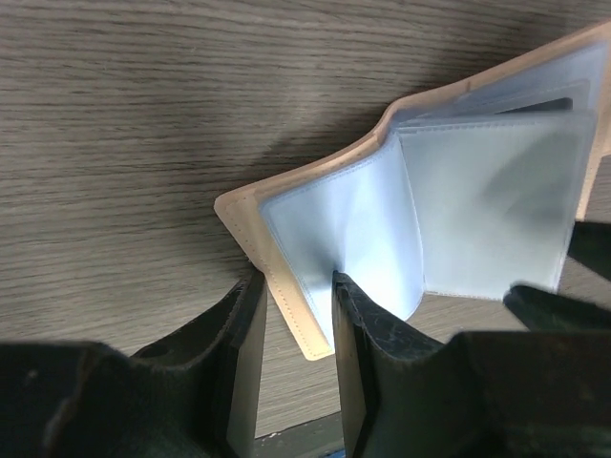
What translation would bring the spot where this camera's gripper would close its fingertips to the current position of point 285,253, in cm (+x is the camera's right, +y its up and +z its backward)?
(-0.4, 1.0, 0.8)

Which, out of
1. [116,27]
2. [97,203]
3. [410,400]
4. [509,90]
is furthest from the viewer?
[509,90]

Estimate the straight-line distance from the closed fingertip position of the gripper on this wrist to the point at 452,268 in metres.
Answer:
0.069

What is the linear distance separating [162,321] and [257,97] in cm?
9.2

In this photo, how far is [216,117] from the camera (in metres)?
0.109

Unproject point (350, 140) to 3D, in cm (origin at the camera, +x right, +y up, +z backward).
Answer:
(1.6, 3.2, -13.2)

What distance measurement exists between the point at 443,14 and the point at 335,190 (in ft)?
0.214

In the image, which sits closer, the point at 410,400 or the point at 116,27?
the point at 410,400

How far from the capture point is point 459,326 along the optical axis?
24.7 centimetres

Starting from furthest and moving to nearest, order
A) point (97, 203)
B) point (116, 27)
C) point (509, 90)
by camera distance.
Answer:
point (509, 90) → point (97, 203) → point (116, 27)

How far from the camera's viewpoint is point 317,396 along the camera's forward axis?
0.226 meters

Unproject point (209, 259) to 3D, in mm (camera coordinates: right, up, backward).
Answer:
(-35, -10, -137)

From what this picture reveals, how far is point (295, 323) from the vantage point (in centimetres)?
16.5

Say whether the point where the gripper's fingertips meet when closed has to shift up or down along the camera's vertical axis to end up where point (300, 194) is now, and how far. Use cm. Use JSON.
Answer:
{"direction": "up", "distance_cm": 3.1}

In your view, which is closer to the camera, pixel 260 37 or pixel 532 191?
pixel 260 37

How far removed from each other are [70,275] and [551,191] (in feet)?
0.527

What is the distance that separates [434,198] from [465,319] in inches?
5.22

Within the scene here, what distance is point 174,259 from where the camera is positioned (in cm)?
13.1

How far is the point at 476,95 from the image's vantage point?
13.1 centimetres

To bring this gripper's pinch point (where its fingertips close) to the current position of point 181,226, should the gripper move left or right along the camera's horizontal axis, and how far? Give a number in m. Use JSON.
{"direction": "left", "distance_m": 0.038}

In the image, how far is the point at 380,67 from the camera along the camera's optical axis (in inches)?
4.72

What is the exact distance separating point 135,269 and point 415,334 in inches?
3.72

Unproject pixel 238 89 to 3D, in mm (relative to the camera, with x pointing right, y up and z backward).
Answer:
(-20, 41, -107)

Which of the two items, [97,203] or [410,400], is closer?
[410,400]

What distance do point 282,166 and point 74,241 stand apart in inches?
2.70

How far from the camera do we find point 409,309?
17.9cm

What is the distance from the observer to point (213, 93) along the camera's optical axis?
0.344ft
